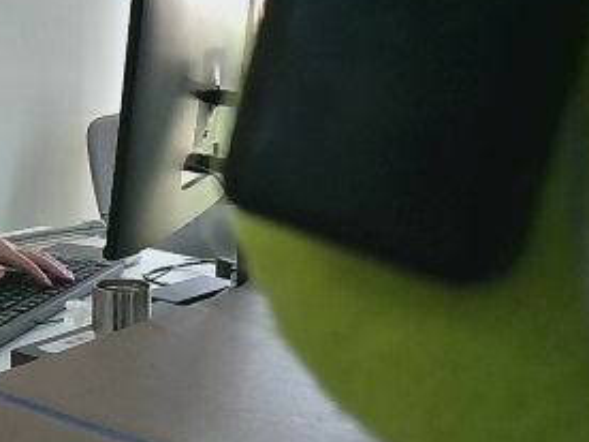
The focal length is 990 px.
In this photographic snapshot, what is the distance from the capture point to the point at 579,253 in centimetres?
12.4

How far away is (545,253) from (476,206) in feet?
0.047

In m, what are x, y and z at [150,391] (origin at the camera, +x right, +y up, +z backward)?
(-0.110, -0.131, -0.760)

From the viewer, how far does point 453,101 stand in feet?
0.358

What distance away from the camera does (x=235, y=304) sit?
1.014 metres

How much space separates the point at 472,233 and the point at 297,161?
0.023 metres

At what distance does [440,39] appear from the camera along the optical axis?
0.107m

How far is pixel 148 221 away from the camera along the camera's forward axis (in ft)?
3.610

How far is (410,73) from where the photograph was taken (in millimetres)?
109

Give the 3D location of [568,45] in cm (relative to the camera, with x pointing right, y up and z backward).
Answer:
(3.0, 1.9, -10.9)

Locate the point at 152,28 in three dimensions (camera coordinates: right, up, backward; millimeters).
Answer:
(-144, 195, -1015)

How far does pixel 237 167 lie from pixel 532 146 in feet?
0.122

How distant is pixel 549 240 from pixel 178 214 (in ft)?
3.577

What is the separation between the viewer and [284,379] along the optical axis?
2.662ft

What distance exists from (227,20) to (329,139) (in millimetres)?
1188

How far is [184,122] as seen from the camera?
1.169m

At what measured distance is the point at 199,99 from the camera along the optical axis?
1.212m

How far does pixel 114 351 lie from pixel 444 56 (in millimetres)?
773

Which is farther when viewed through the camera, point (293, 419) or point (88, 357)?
point (88, 357)
